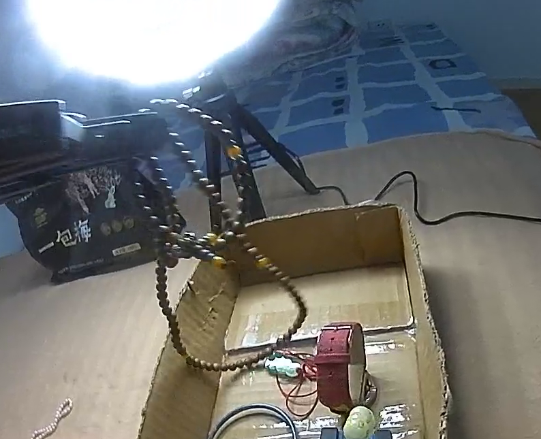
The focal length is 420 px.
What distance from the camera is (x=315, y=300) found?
346 mm

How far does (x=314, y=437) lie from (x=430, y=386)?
85 mm

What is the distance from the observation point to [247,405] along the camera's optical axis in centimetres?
28.0

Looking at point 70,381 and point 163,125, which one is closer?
point 163,125

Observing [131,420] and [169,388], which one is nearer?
[169,388]

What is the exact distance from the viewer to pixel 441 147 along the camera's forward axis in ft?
1.666

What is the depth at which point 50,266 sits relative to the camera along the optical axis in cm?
56.7

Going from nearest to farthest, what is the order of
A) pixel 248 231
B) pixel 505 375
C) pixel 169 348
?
pixel 505 375, pixel 169 348, pixel 248 231

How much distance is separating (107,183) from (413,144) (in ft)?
1.278

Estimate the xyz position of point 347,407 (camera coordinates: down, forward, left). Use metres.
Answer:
(0.110, 0.226, -0.044)

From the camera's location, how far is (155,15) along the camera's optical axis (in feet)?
1.127

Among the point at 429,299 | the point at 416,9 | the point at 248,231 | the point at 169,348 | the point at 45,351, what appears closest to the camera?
the point at 169,348

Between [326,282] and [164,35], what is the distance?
0.891 feet

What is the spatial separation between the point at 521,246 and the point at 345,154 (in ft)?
0.937

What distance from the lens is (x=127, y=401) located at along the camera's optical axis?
0.337 metres

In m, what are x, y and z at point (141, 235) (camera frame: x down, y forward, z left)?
(0.014, 0.500, 0.158)

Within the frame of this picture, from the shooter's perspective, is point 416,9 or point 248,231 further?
point 416,9

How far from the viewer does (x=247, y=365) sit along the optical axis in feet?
1.025

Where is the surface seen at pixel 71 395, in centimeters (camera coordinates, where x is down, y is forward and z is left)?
(16.4, 37.3, 21.5)

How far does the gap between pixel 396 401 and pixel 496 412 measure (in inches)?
2.64

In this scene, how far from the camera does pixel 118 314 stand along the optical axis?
44.9 cm

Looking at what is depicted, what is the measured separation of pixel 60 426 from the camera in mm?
343

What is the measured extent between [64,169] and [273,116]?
2.360ft
